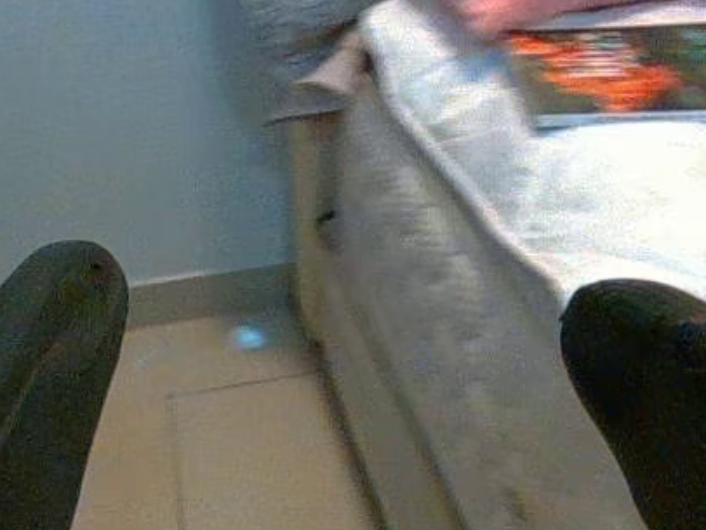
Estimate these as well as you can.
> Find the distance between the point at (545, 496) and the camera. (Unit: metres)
0.465
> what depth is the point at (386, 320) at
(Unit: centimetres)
76.0
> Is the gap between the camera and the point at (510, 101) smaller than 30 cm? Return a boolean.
False
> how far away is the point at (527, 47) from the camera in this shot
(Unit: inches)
24.2
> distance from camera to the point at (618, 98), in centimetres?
54.6
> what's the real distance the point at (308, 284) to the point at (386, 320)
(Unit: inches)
14.8
